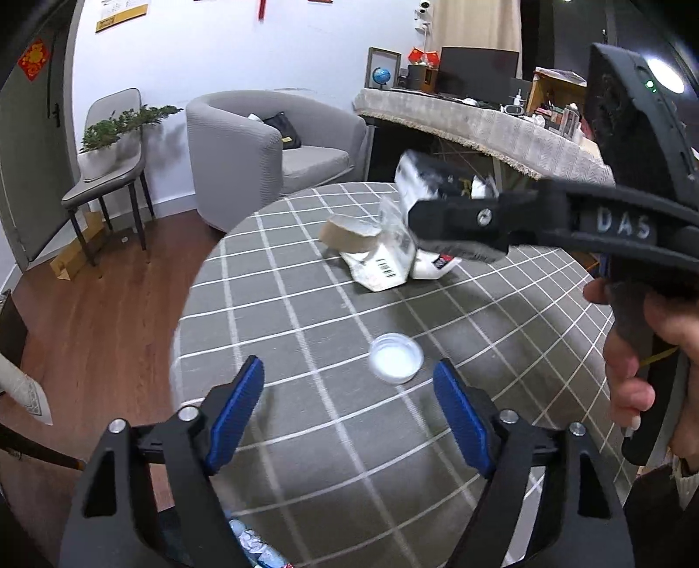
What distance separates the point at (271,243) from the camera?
236 mm

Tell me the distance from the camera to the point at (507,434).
62 mm

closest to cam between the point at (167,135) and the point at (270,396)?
the point at (270,396)

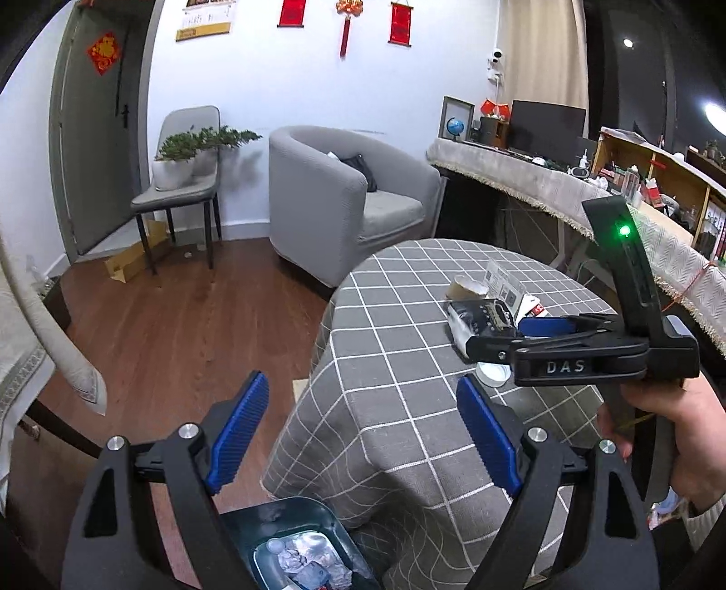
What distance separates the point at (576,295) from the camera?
365 mm

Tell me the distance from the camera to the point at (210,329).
925 mm

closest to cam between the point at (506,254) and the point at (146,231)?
the point at (506,254)

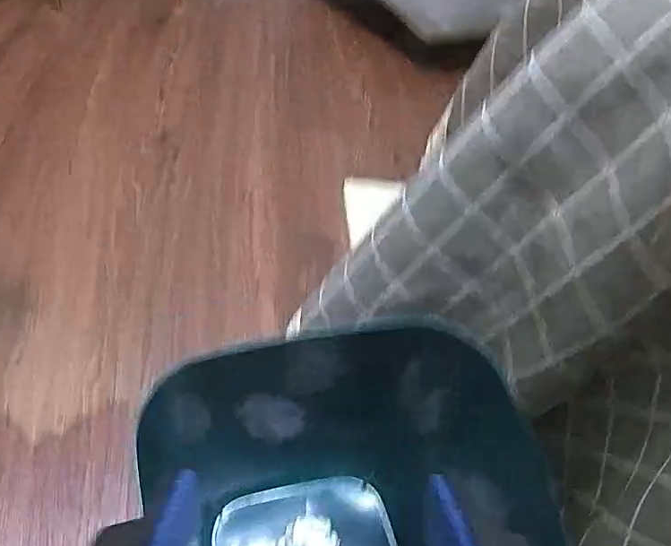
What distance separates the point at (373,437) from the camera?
476 mm

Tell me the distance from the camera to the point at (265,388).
354 mm

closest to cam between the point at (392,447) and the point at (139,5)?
the point at (392,447)

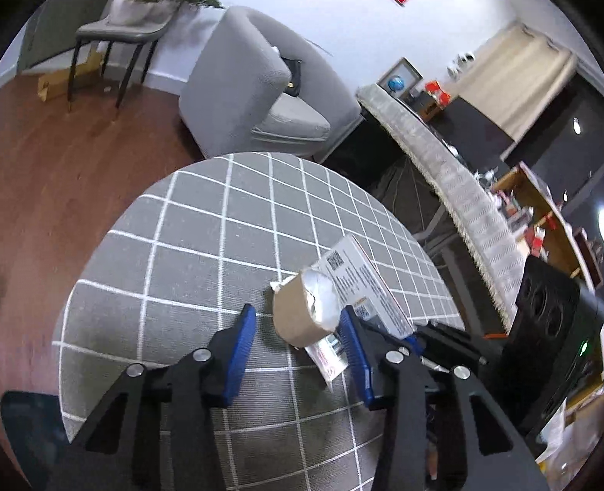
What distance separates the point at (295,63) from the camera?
962 mm

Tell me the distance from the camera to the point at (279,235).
176 mm

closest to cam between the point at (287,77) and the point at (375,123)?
the point at (287,77)

